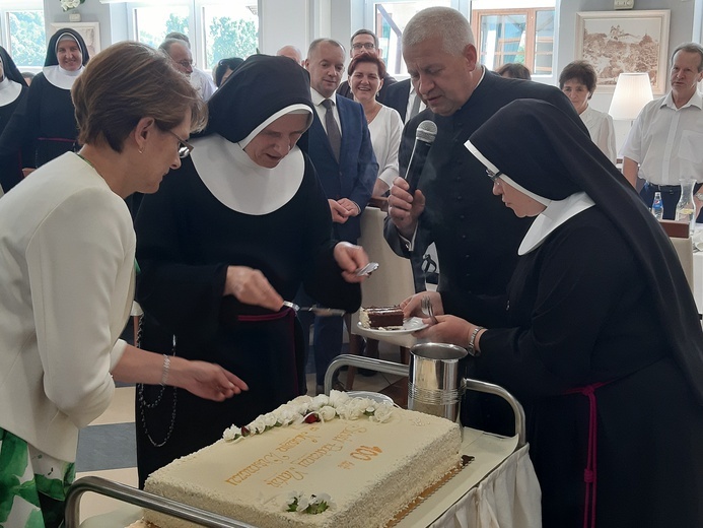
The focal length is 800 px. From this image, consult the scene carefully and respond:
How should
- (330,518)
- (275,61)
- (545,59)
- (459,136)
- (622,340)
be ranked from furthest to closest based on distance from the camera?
(545,59) → (459,136) → (275,61) → (622,340) → (330,518)

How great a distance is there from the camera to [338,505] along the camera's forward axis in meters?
1.39

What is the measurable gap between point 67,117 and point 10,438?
4.58m

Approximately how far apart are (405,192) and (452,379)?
42.1 inches

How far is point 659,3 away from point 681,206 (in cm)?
478

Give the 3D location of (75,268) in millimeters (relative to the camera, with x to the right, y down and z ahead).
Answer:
(-472, 8, 1374)

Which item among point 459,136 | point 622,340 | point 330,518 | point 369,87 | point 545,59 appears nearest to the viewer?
point 330,518

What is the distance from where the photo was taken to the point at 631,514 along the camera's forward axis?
6.70 ft

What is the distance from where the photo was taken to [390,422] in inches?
69.7

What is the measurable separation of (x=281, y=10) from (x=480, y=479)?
7779 millimetres

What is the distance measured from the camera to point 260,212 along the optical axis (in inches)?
94.9

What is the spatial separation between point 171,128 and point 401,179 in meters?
1.35

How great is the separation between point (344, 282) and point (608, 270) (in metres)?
0.86

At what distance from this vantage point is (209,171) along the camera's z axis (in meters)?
2.39

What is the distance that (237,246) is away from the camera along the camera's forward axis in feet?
7.79

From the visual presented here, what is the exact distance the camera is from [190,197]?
2340 mm

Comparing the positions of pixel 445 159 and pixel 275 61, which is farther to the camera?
pixel 445 159

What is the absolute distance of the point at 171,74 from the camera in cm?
167

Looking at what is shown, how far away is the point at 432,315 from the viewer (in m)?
2.43

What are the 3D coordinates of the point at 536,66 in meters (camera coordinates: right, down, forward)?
(2.13, -2.27, 9.27)

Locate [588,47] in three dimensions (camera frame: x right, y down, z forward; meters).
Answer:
(2.55, -2.33, 8.64)

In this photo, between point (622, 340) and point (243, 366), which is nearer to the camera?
point (622, 340)

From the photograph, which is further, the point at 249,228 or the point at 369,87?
the point at 369,87
